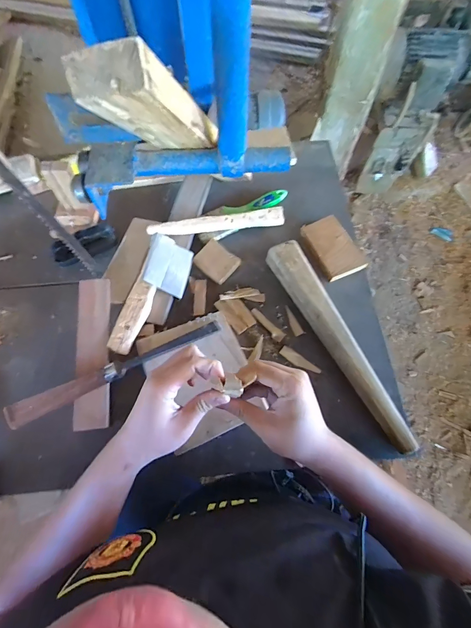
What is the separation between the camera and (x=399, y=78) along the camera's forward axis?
106.5 centimetres

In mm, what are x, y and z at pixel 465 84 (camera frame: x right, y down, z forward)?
(952, -950, 1301)

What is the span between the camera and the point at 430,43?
39.51 inches

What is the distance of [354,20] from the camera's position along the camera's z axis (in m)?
0.85

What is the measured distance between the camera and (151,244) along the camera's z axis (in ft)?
1.75

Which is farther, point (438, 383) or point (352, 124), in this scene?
point (438, 383)

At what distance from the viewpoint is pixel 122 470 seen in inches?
13.05

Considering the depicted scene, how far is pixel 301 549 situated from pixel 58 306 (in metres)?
0.50

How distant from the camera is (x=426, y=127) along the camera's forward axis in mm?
1130

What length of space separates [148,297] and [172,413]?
24.2cm

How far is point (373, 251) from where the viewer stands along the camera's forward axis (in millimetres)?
1440

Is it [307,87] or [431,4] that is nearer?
[431,4]

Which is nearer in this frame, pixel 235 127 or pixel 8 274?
pixel 235 127

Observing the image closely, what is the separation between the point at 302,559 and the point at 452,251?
5.184 ft

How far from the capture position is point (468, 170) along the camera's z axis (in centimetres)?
147.0

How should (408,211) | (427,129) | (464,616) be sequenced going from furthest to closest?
1. (408,211)
2. (427,129)
3. (464,616)

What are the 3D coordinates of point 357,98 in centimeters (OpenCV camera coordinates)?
(38.5, -67.9, 99.1)

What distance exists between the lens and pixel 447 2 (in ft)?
3.58

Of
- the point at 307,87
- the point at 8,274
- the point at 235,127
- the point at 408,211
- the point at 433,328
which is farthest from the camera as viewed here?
the point at 307,87

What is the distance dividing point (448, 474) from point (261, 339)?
1030mm

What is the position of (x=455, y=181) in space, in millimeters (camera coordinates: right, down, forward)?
(1018, -613, 1453)

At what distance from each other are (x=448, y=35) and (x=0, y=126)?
187.4 centimetres

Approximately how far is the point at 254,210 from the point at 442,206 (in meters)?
1.31
